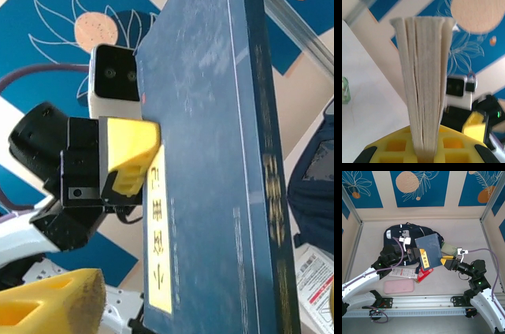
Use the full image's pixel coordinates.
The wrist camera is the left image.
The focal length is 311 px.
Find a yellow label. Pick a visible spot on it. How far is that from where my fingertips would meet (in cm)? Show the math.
Where the fingertips would meet: pixel (217, 284), depth ≈ 9.4 cm
Yellow label: pixel (160, 229), depth ≈ 17.6 cm
Ahead = object depth - fingertip depth = 17.6 - 9.4 = 8.2 cm
Right of the fingertips ≈ -3.2 cm
Down from the fingertips ≈ -0.2 cm
Distance = √(ahead² + right² + down²) = √(8.2² + (-3.2)² + (-0.2)²) = 8.8 cm
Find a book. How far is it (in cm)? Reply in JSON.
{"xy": [207, 182], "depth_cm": 13.1}
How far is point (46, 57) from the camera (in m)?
0.725
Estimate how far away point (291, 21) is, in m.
0.864
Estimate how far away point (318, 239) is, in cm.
44.0
